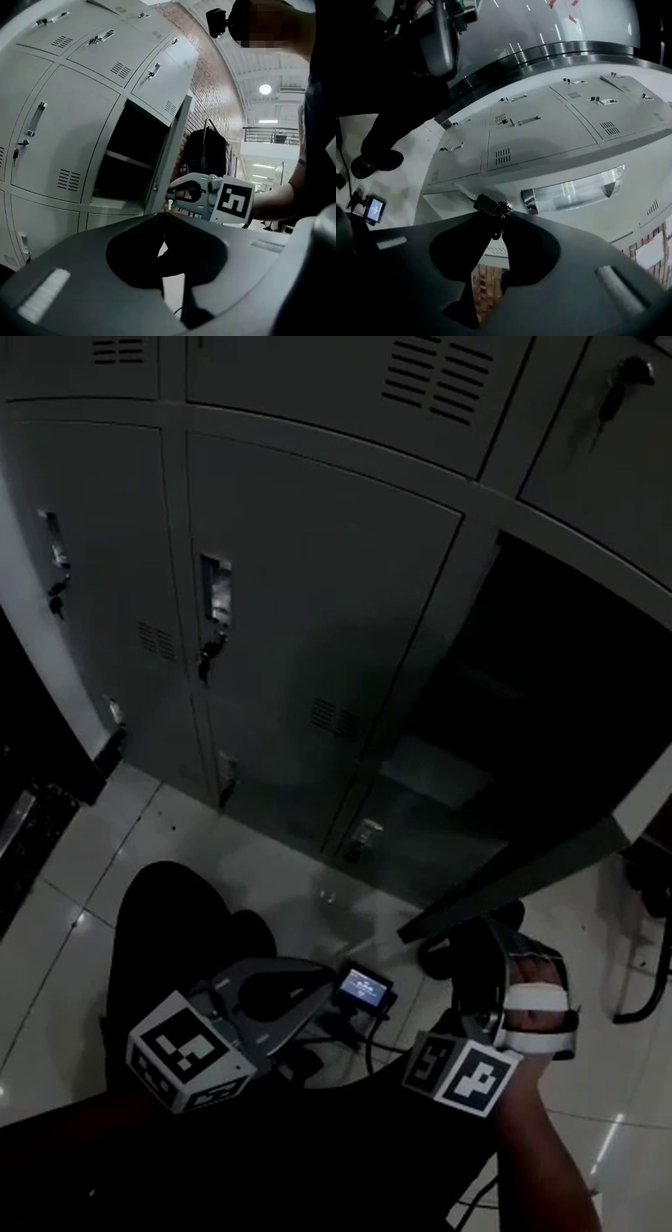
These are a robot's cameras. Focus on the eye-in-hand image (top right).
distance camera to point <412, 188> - 46 cm.
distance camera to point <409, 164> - 48 cm.
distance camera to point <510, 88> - 63 cm.
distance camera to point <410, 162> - 49 cm.
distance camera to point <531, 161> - 34 cm.
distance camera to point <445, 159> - 56 cm.
